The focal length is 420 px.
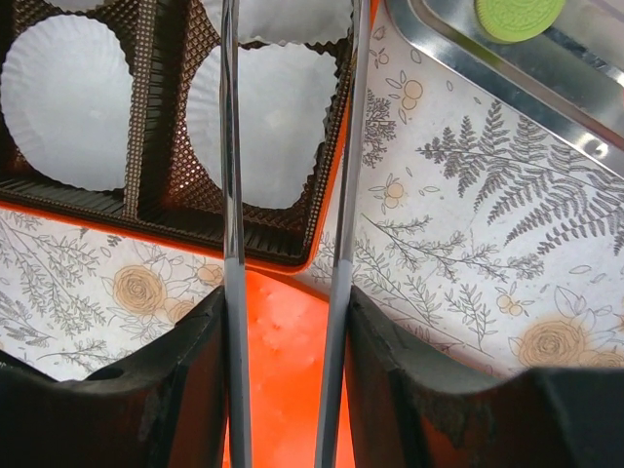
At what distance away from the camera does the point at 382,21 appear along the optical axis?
0.24 m

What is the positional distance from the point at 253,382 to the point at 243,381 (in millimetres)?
205

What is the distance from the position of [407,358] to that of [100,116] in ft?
0.83

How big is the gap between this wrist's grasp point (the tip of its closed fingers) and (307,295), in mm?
134

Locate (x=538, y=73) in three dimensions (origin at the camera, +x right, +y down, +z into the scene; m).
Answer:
(0.127, -0.090, 0.241)

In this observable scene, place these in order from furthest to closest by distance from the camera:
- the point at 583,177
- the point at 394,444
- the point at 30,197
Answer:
the point at 583,177
the point at 30,197
the point at 394,444

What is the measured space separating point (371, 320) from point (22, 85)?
260 millimetres

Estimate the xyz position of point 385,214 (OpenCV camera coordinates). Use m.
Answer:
(0.047, -0.012, 0.273)

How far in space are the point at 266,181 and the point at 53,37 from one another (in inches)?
5.86

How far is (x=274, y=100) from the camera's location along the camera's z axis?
25.0cm

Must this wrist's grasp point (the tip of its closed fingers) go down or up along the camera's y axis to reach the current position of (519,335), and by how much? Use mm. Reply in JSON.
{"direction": "down", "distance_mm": 49}

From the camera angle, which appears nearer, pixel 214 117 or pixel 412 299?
pixel 214 117

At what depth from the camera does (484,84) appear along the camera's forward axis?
9.27 inches

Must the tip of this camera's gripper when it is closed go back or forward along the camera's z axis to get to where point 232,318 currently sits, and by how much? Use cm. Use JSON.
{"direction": "back", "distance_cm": 3.3}

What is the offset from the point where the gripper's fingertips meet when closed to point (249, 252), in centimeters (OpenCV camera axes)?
(-2.7, -1.0, 8.6)

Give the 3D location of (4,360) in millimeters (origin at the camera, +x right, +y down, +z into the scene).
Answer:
(-251, 103, 328)

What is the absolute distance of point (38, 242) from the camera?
294mm

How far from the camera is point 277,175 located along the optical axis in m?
0.26

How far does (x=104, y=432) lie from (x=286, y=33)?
241 millimetres

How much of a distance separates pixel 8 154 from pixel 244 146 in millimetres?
152

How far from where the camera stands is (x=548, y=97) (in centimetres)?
24.5

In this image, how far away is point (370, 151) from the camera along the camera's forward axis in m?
0.26

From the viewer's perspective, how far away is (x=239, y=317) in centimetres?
11.9

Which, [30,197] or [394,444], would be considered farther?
[30,197]

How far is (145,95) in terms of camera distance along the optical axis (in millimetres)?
214

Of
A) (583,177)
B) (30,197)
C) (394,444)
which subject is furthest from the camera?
(583,177)

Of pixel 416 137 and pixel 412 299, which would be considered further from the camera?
pixel 412 299
